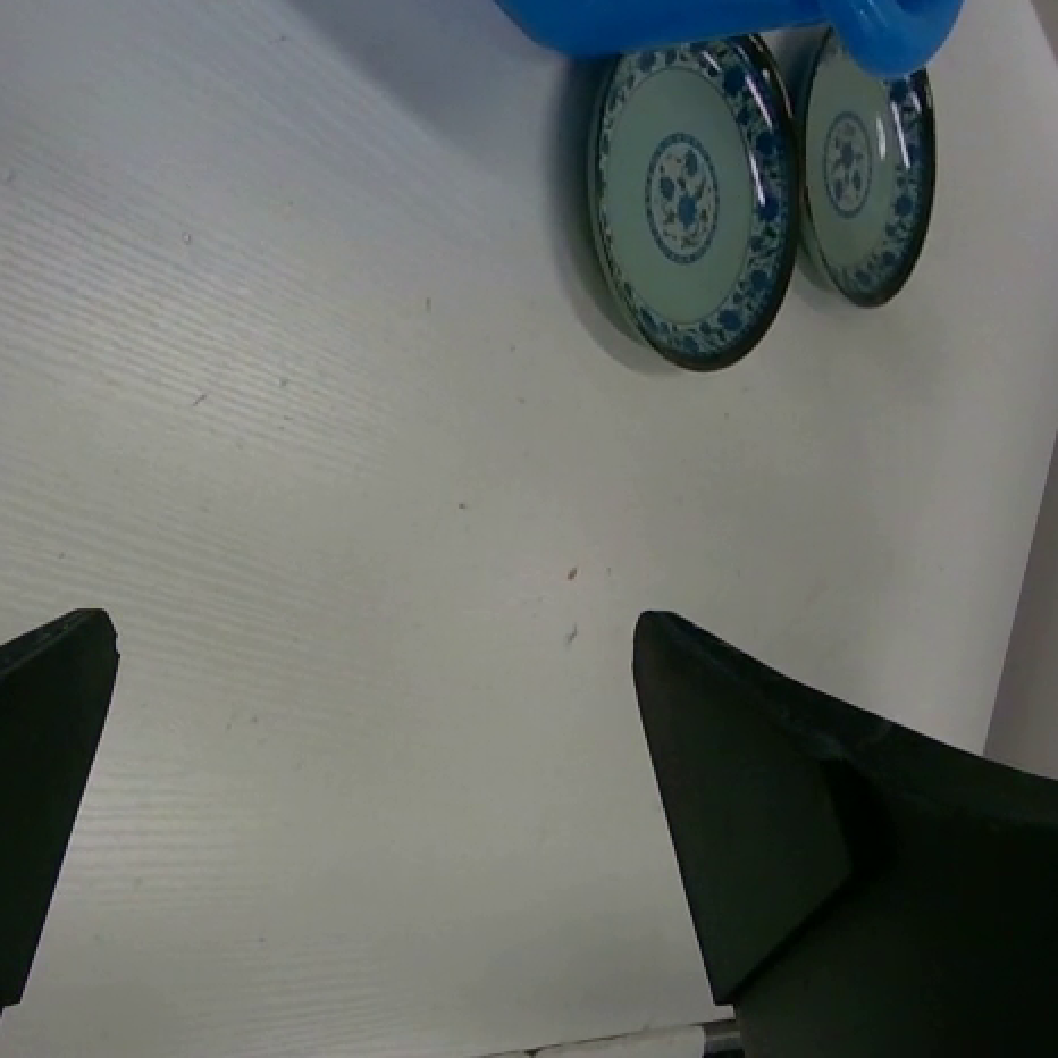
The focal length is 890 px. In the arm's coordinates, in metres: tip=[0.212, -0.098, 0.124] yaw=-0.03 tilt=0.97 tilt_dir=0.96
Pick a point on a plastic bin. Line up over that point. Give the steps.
Plastic bin: at (895, 14)
Spot straight below the gripper: (127, 545)
Error right in the picture ≈ 0.165 m
Error up in the picture ≈ 0.138 m
Picture right, in the arm's axes = (cos(yaw), sin(yaw)) = (cos(-0.03), sin(-0.03)) = (1.000, -0.030)
Picture up, in the arm's axes = (-sin(yaw), cos(yaw)) = (0.030, 1.000)
Move = error right × picture right + error up × picture up = 0.165 × (1.000, -0.030) + 0.138 × (0.030, 1.000) = (0.169, 0.133) m
Goal = tip + move = (0.212, -0.098) + (0.169, 0.133) = (0.381, 0.035) m
Length of the move = √(0.169² + 0.133²) = 0.215 m
Lined up before the move (within 0.02 m)? 0.215 ≥ 0.02, so no
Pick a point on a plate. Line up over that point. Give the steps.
Plate: at (693, 139)
Spot straight below the gripper: (127, 545)
Error right in the picture ≈ 0.249 m
Error up in the picture ≈ 0.150 m
Picture right, in the arm's axes = (cos(yaw), sin(yaw)) = (cos(-0.03), sin(-0.03)) = (1.000, -0.030)
Picture up, in the arm's axes = (-sin(yaw), cos(yaw)) = (0.030, 1.000)
Move = error right × picture right + error up × picture up = 0.249 × (1.000, -0.030) + 0.150 × (0.030, 1.000) = (0.254, 0.143) m
Goal = tip + move = (0.212, -0.098) + (0.254, 0.143) = (0.466, 0.045) m
Length of the move = √(0.254² + 0.143²) = 0.291 m
Lined up before the move (within 0.02 m)? 0.291 ≥ 0.02, so no
